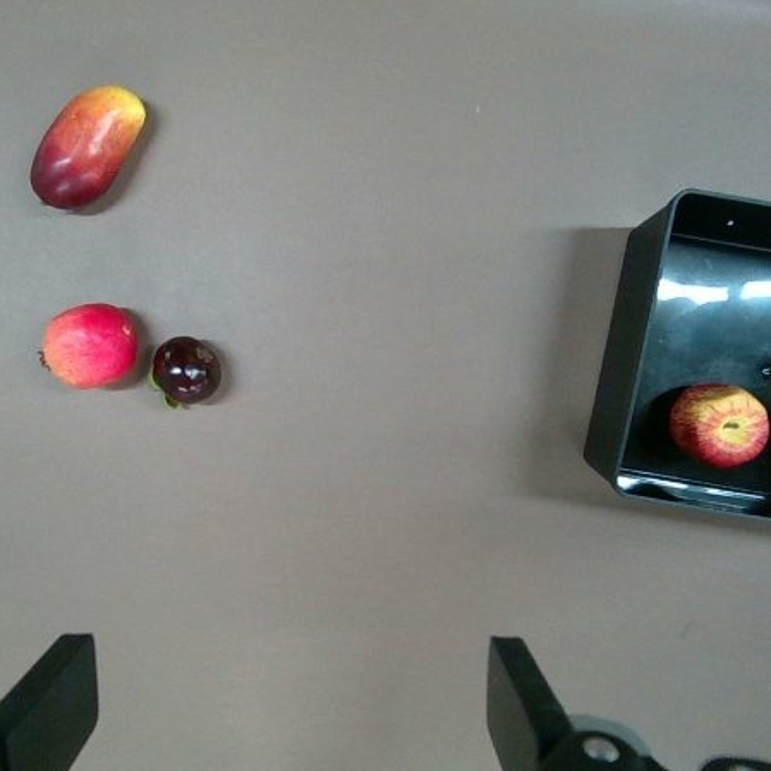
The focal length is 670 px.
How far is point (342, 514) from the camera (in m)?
0.64
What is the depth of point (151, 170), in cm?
61.1
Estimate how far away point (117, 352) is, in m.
0.58
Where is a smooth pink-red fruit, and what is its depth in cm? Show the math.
Position in the image: (90, 344)
Edge pixels: (43, 345), (138, 345)
Apparent span = 138 - 43 = 95 px
Physical span ≈ 7.9 cm
Distance from the camera = focal length × physical span / apparent span = 670 × 7.9 / 95 = 55.7 cm
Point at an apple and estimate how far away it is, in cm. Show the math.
Position in the image: (718, 424)
Edge pixels: (719, 383), (719, 467)
Apparent span = 467 - 383 = 84 px
Physical span ≈ 7.1 cm
Distance from the camera = focal length × physical span / apparent span = 670 × 7.1 / 84 = 56.6 cm
